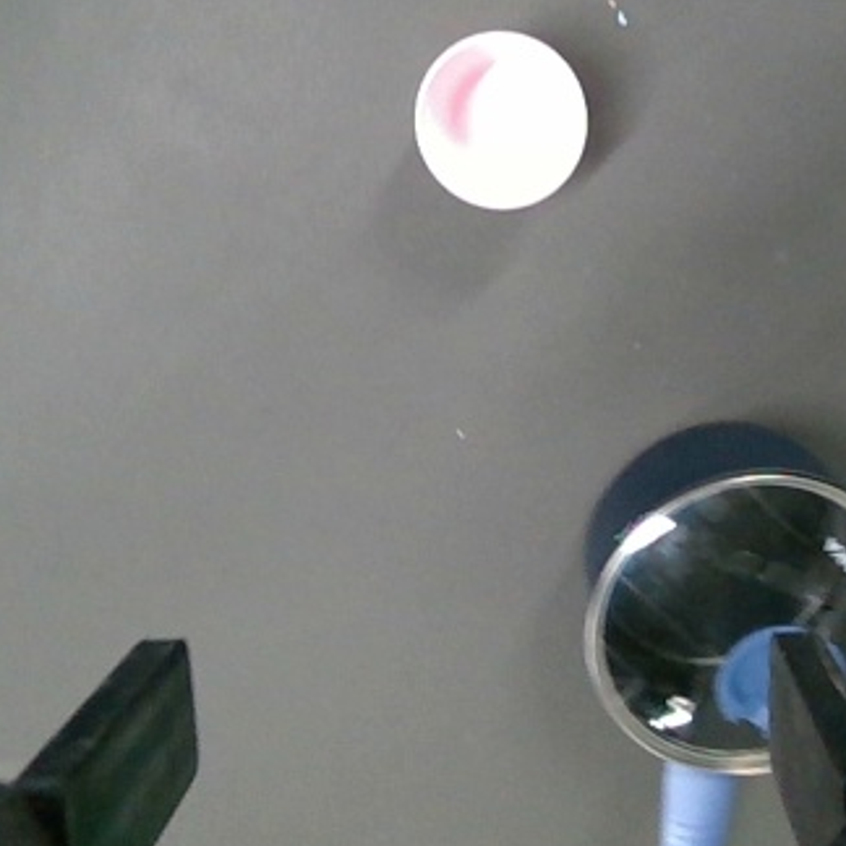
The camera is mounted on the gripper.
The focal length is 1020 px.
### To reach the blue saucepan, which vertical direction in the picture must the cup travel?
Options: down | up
down

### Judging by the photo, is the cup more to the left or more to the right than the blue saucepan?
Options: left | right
left

